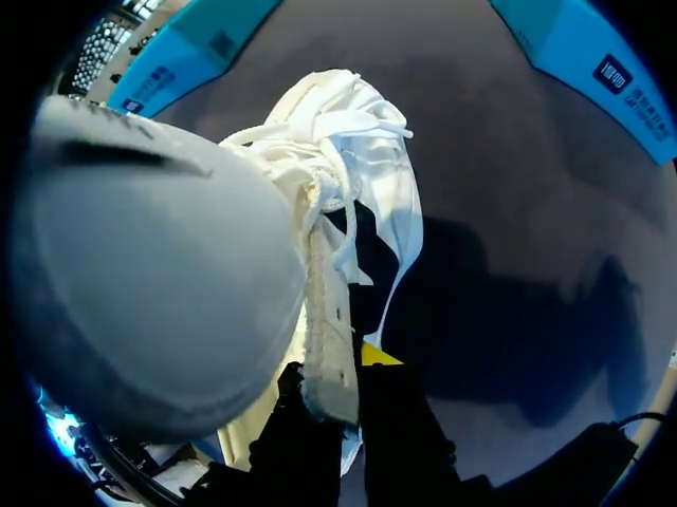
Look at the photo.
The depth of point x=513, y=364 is 5.1 in.
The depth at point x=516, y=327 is 5.1 in.
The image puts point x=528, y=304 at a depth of 5.0 in.
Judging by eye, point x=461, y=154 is 5.5 in from the camera.
